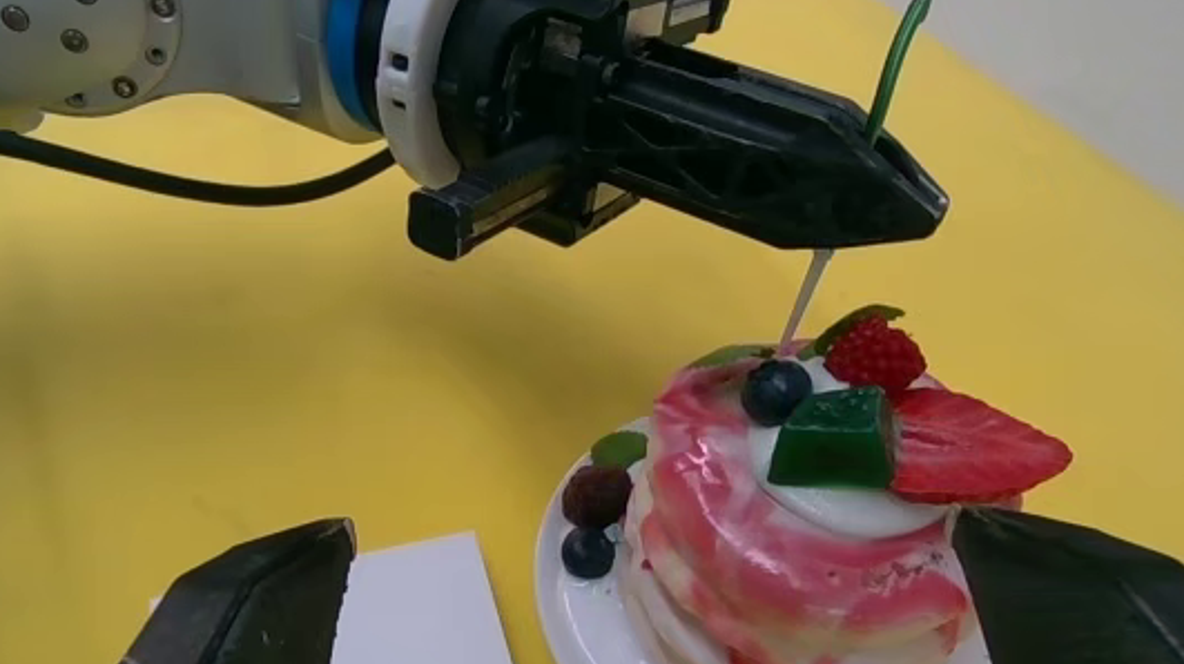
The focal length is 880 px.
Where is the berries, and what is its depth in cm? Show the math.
Pixel: (774, 391)
Edges: (745, 410), (806, 370)
Span in the image = √((806 - 745)² + (410 - 370)²) = 73 px
True span ≈ 1.5 cm
Distance from the camera = focal length · true span / span in the image = 880 · 1.5 / 73 = 18.1 cm
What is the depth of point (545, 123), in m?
0.187
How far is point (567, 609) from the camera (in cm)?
22.3
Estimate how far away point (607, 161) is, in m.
0.186
